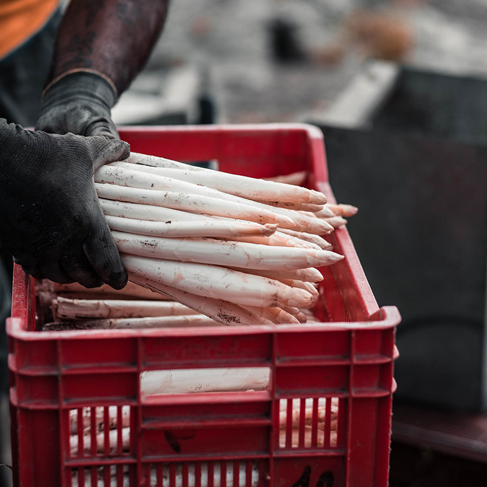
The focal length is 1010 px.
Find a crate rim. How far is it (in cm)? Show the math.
Pixel: (207, 330)
Opposite edges: (10, 333), (399, 321)
Size in pixels = √((399 − 10)² + (333 − 321)²) = 389 px
True size ≈ 31.5 cm
Depth = focal length × true size / size in pixels = 1010 × 31.5 / 389 = 81.8 cm
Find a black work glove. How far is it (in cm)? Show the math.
Pixel: (78, 106)
Opposite edges: (41, 109), (114, 102)
Size in pixels = √((114 − 41)² + (109 − 102)²) = 73 px
True size ≈ 8.1 cm
Depth = focal length × true size / size in pixels = 1010 × 8.1 / 73 = 112.1 cm
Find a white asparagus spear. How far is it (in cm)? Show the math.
Pixel: (223, 252)
Opposite edges: (115, 241), (339, 260)
Size in pixels = √((339 − 115)² + (260 − 241)²) = 225 px
True size ≈ 20.2 cm
Depth = focal length × true size / size in pixels = 1010 × 20.2 / 225 = 90.7 cm
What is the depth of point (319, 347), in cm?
82.8
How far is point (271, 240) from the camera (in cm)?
91.7
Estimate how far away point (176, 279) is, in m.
0.92
